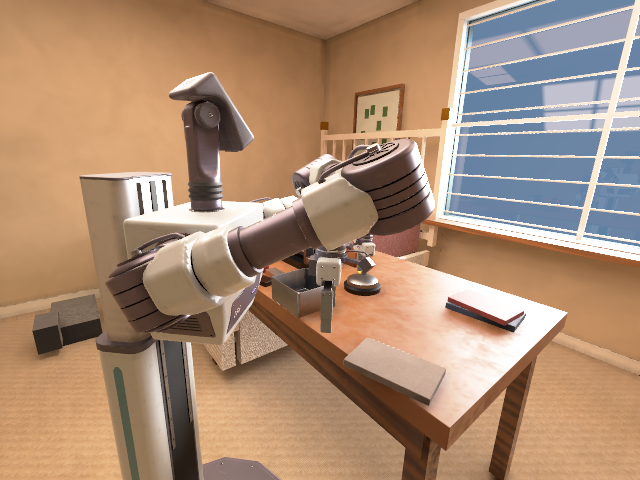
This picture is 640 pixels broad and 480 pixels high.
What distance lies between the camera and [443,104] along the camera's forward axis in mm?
2705

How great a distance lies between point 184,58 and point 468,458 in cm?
359.5

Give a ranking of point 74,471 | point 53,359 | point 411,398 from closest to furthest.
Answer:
point 411,398, point 74,471, point 53,359

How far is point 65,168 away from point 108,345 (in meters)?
2.616

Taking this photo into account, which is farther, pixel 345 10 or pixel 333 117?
pixel 333 117

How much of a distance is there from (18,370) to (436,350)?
2.428m

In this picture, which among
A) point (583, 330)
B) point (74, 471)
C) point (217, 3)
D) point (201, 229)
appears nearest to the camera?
point (201, 229)

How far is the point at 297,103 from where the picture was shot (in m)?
3.676

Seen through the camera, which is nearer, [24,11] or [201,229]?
[201,229]

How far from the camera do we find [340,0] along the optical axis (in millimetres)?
2780

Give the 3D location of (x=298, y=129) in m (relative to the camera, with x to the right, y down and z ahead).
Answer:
(-0.263, -1.351, 3.763)

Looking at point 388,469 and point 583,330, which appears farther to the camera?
point 583,330

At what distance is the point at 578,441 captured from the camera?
1484mm

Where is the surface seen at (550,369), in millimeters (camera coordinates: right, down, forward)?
(1494, 839, 1994)

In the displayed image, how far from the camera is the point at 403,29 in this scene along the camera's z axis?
2.900m

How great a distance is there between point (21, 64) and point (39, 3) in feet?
1.490

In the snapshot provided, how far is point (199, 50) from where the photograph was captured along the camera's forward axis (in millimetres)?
2909

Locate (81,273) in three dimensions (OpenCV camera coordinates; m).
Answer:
(-2.106, 0.296, 2.718)

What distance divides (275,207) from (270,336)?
1.259m

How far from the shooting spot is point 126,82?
8.595 ft

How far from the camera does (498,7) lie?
219.1 centimetres

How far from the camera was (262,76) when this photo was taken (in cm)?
334.0

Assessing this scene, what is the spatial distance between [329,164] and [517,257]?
245.6cm
